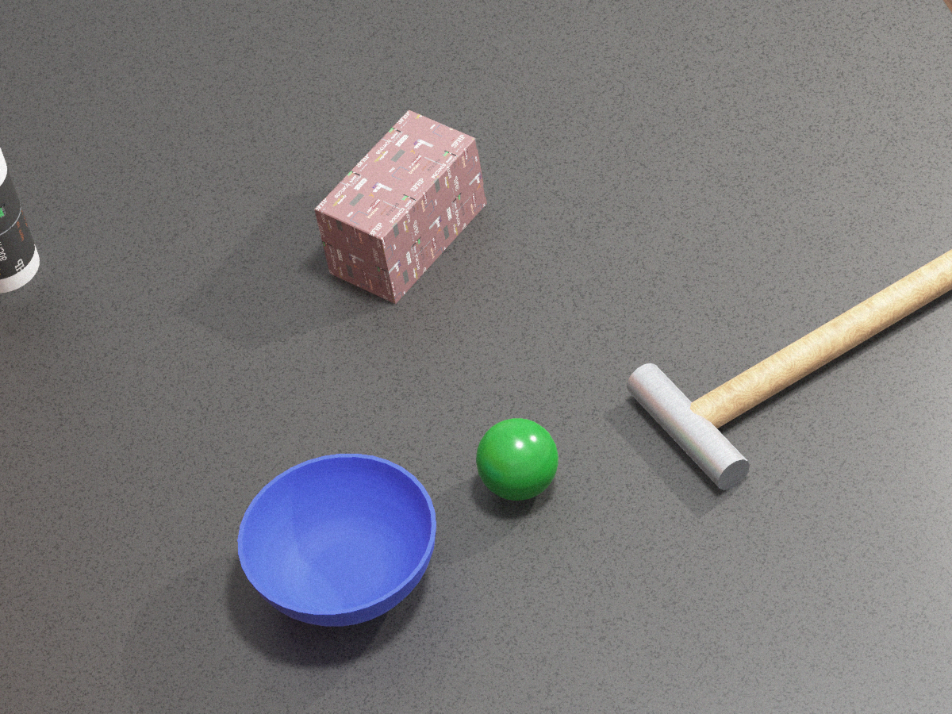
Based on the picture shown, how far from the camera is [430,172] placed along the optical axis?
6.771 feet

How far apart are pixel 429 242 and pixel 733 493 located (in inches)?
12.54

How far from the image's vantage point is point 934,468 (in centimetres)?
192.1

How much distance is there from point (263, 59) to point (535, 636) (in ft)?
2.043

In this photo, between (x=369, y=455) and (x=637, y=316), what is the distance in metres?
0.246

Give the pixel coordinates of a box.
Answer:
(401, 206)

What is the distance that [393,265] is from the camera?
2.055 m

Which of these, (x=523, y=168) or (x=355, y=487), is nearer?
(x=355, y=487)

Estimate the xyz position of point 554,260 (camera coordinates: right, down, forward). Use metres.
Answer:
(0.058, -0.072, 2.090)

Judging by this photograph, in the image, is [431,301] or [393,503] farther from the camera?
[431,301]

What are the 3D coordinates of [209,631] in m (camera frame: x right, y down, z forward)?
(-0.181, 0.186, 1.907)

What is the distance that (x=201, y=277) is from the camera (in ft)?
6.964

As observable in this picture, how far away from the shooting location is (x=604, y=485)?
194.7cm

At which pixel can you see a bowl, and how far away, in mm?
(338, 539), 1939 mm

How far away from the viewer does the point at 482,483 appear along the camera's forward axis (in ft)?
6.433

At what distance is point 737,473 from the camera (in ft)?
6.310

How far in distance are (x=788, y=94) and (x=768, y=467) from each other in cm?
36.7

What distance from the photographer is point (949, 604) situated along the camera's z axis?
6.060 ft
